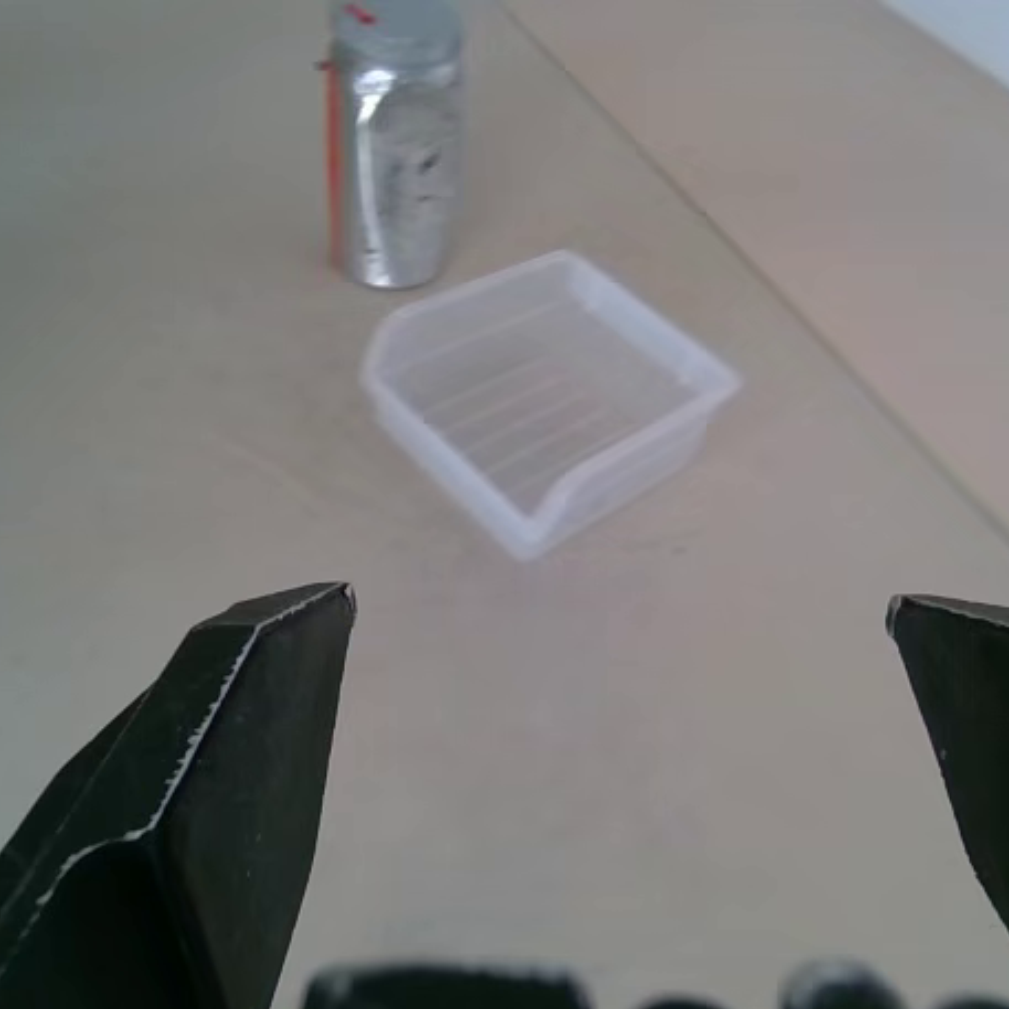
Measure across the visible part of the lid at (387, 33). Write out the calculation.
Actual span ≈ 4.9 cm
Endpoints: (332, 33), (460, 33)
Span in pixels = 460 − 332 = 128 px
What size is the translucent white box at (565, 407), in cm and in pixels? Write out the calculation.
Actual span ≈ 10.9 cm
Endpoints: (449, 291), (646, 488)
Span in pixels = √((646 − 449)² + (488 − 291)²) = 279 px
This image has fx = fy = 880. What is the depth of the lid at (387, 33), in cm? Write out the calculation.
Depth = focal length × actual span / span in pixels = 880 × 4.9 / 128 = 33.7 cm
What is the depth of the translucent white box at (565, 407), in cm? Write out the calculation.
Depth = focal length × actual span / span in pixels = 880 × 10.9 / 279 = 34.4 cm
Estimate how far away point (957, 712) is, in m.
0.090
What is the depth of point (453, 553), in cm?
31.9
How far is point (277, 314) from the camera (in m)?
0.384
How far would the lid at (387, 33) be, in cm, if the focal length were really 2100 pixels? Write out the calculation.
Depth = focal length × actual span / span in pixels = 2100 × 4.9 / 128 = 80.4 cm
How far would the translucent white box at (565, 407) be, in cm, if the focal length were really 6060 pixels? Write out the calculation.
Depth = focal length × actual span / span in pixels = 6060 × 10.9 / 279 = 236.8 cm
